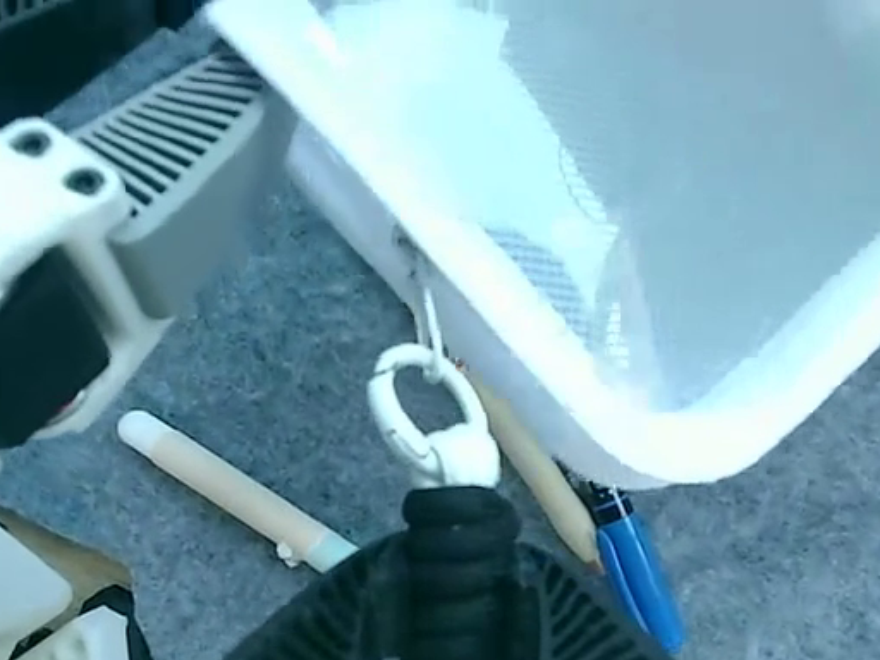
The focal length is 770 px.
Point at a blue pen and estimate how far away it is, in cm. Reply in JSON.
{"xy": [638, 576], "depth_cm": 21.6}
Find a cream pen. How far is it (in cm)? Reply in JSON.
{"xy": [227, 490], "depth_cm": 23.1}
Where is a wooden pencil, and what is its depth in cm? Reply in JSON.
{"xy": [535, 473], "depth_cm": 22.1}
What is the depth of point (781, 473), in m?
0.22
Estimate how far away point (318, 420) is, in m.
0.24
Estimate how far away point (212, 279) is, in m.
0.24
